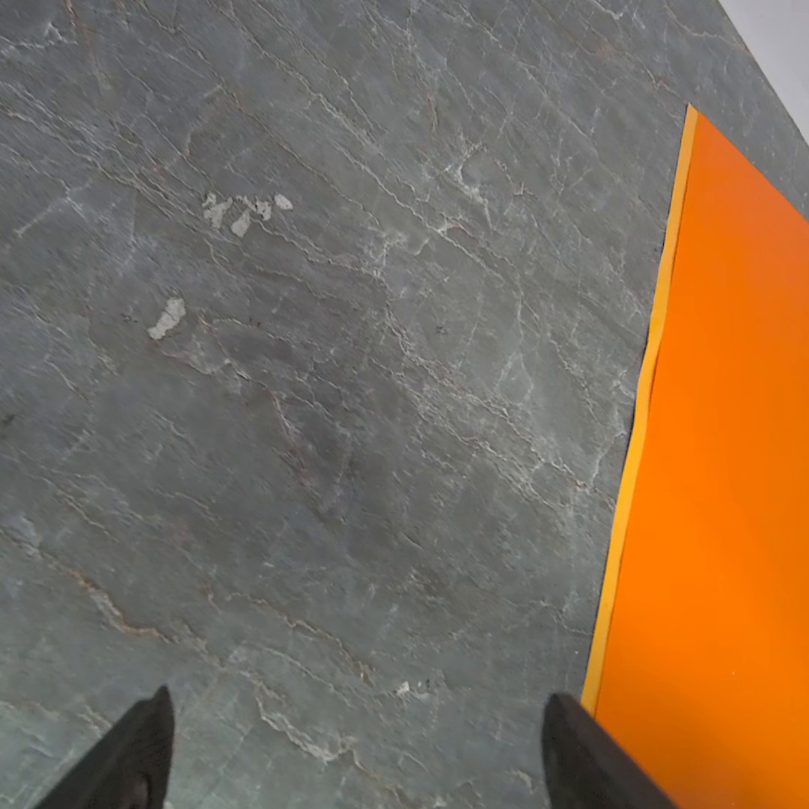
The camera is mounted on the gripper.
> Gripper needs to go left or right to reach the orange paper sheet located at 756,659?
right
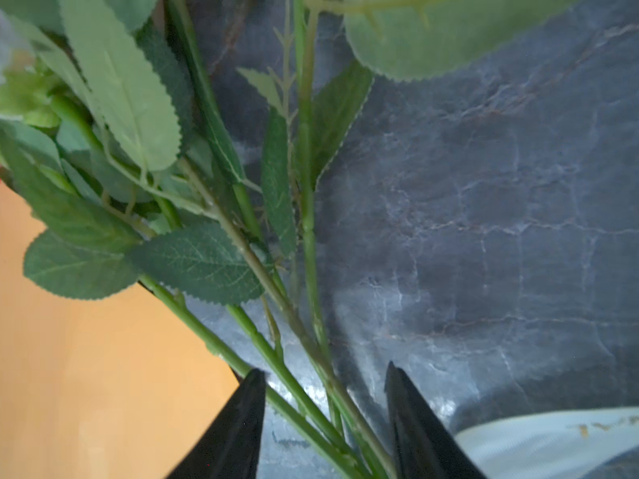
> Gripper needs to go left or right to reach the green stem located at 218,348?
left
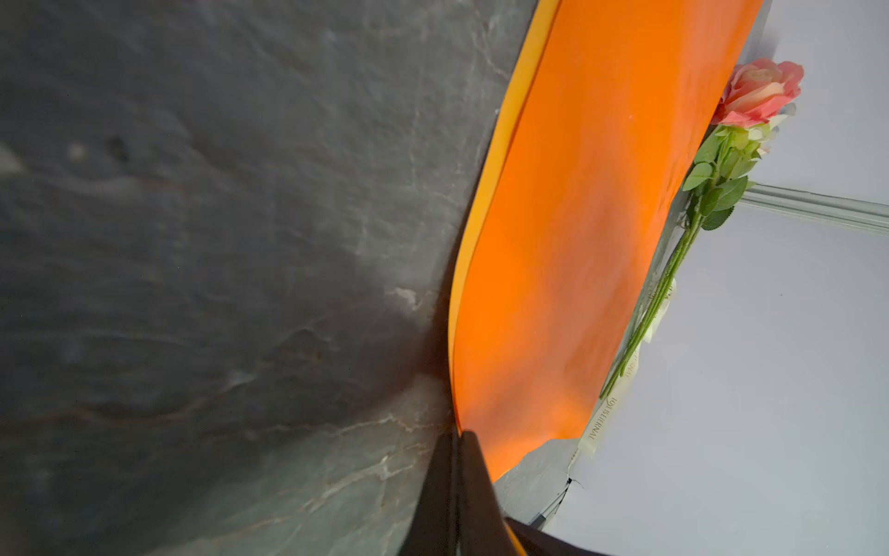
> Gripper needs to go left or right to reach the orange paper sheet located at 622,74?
right
